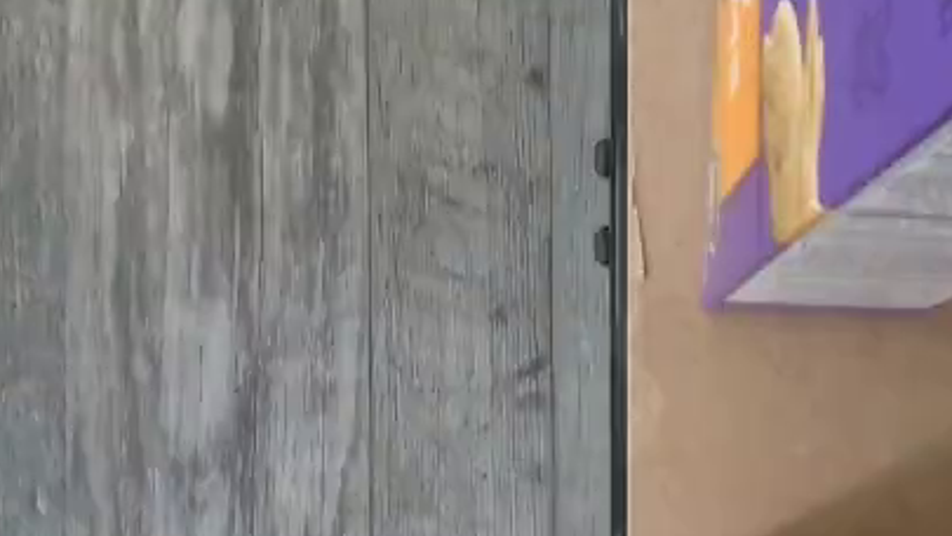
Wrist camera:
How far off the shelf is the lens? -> 0.306 metres
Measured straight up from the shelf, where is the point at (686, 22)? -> 0.000 metres
